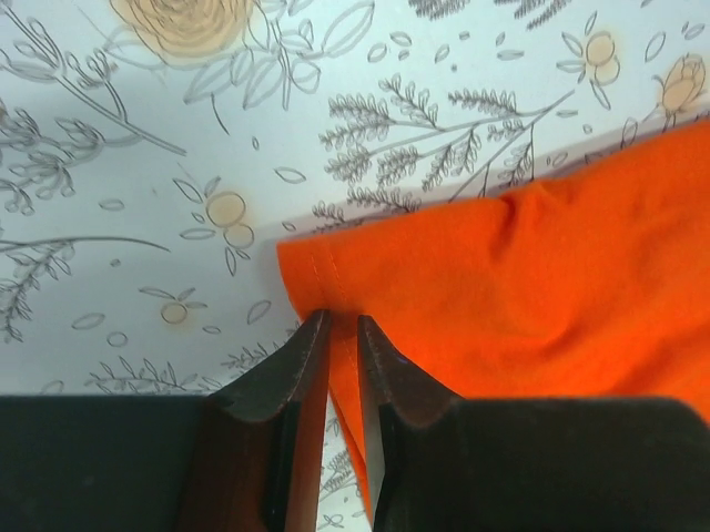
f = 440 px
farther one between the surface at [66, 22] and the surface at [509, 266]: surface at [509, 266]
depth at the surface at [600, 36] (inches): 5.7
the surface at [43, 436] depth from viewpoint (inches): 1.3
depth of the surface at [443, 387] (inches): 3.3
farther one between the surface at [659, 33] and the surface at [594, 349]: surface at [594, 349]
